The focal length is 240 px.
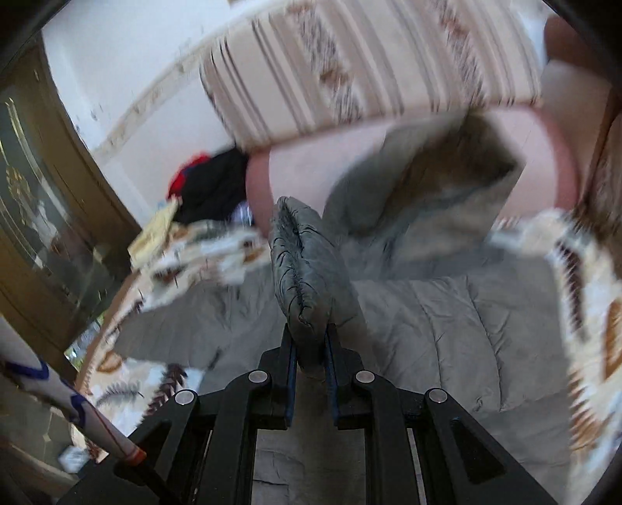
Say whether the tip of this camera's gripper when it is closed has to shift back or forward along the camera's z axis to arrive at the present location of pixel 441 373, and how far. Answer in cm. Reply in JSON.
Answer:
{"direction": "forward", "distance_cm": 6.3}

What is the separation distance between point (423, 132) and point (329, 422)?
0.328 meters

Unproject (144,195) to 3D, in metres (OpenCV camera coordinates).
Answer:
(-0.841, -0.376, 0.983)

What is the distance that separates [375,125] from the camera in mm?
387

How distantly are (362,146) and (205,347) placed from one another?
440mm

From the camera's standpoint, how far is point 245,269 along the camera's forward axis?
51.4 centimetres

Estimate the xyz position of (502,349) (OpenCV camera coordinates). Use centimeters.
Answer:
(19.3, 8.1, 16.7)

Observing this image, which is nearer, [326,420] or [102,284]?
[326,420]

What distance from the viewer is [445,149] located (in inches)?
10.35

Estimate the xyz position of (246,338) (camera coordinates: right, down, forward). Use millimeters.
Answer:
(-91, 105, 336)

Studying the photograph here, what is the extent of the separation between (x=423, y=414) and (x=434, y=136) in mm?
250

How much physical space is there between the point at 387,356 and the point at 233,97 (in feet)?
1.778

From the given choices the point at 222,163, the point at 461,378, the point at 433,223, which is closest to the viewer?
the point at 461,378

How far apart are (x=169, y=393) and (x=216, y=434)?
401 mm

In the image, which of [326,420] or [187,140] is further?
[187,140]

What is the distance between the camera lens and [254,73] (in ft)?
1.161

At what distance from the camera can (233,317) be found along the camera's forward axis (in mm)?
369

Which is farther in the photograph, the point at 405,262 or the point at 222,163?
the point at 222,163

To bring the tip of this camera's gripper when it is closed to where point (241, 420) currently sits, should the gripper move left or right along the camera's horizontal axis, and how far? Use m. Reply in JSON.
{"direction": "left", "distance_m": 0.020}

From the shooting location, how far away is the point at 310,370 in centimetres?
11.4

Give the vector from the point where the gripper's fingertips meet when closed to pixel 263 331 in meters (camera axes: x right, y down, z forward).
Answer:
(-0.065, 0.057, 0.206)

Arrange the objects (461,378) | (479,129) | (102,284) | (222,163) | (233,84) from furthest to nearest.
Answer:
(102,284) > (222,163) > (233,84) > (479,129) > (461,378)

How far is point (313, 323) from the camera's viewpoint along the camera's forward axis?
0.101 m

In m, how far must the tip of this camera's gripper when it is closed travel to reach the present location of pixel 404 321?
0.178

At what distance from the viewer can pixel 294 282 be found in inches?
4.37

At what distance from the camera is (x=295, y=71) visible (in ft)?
1.127

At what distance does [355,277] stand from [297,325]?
0.261 m
